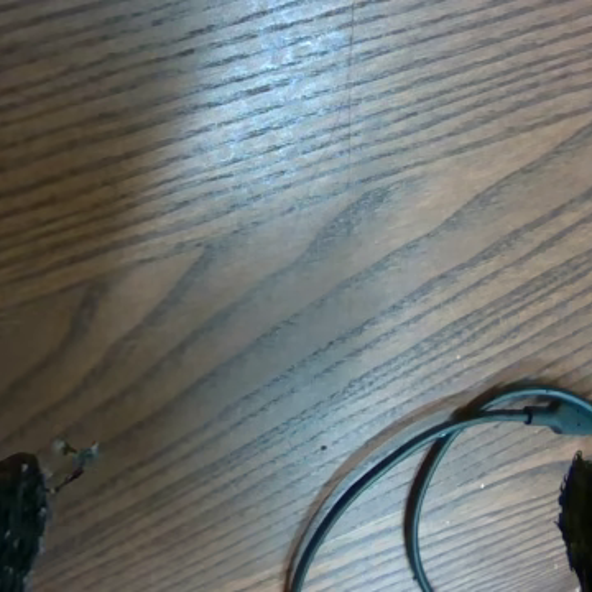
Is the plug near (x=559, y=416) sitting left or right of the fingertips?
right
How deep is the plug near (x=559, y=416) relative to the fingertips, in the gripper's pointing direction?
8.7 centimeters
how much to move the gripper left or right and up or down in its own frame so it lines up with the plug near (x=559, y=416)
9.3 centimeters to the right and 5.5 centimeters down
